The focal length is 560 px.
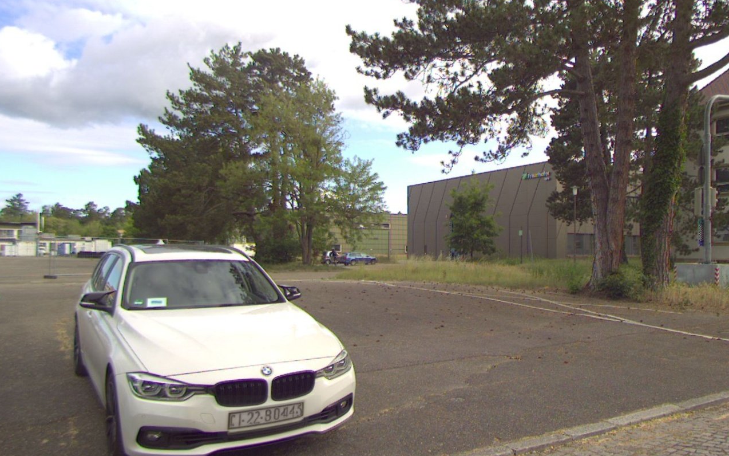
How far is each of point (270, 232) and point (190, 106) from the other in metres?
12.9

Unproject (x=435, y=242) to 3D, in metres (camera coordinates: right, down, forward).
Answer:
(9.07, 1.82, 71.43)

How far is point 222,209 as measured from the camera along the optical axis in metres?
46.0

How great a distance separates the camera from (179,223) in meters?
44.5

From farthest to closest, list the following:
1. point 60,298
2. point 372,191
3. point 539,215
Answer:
point 539,215
point 372,191
point 60,298

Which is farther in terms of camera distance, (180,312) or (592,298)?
(592,298)

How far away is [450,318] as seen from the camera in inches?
433

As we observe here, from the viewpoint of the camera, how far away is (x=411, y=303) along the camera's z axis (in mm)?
12853

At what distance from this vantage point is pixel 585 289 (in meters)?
16.1

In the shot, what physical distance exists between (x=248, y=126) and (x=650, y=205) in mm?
32390

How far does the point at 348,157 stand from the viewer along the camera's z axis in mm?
42998

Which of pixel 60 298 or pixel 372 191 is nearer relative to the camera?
pixel 60 298

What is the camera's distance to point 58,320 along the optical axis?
993 cm

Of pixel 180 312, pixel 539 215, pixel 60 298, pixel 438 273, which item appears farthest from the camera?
pixel 539 215

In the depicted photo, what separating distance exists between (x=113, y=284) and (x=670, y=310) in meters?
11.6

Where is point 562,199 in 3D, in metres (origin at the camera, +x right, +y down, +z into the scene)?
(14.78, -2.02, 41.09)

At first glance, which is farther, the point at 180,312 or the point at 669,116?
the point at 669,116

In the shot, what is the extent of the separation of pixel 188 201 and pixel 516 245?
1294 inches

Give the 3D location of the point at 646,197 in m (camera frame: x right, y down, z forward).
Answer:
(8.19, -0.84, 15.83)

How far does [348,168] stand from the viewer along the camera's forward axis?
44.0 metres

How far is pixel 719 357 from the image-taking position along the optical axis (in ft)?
25.1

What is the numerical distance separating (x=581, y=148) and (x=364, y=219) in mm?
30559

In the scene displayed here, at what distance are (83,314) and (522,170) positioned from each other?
56058 millimetres
